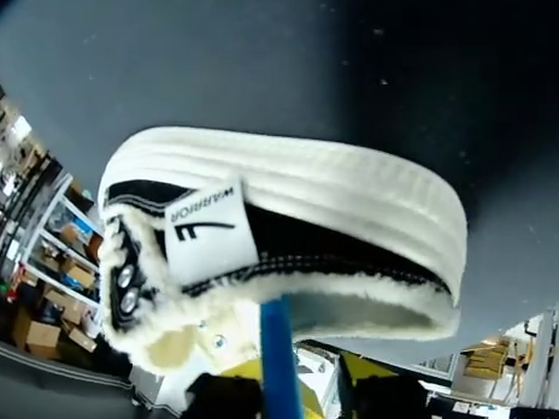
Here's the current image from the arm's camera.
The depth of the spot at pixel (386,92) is 7 cm.
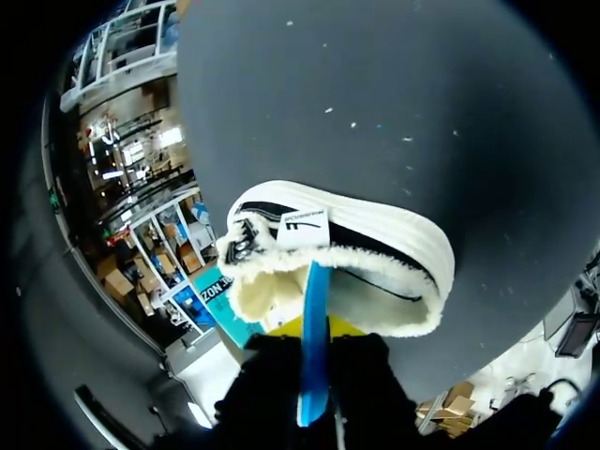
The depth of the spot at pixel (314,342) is 8 cm.
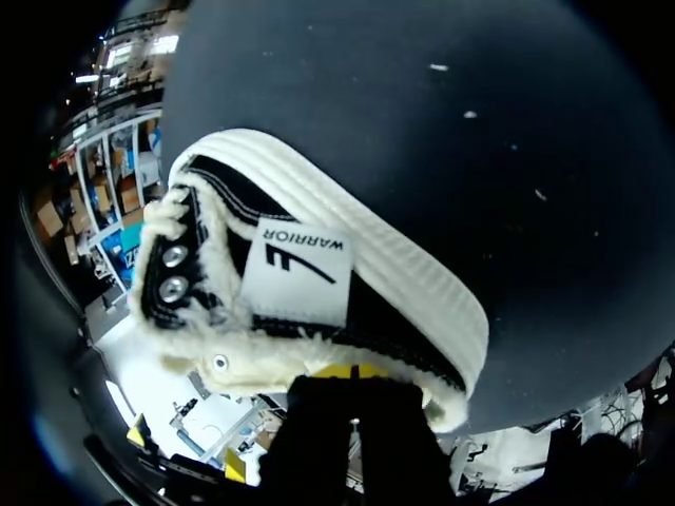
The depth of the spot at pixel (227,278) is 7 cm.
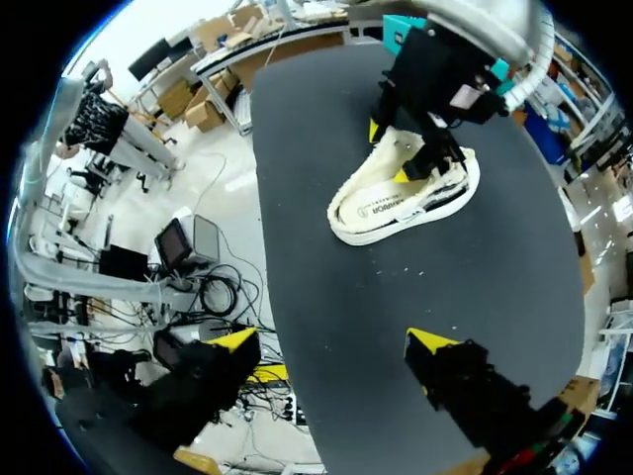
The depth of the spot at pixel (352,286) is 28 cm.
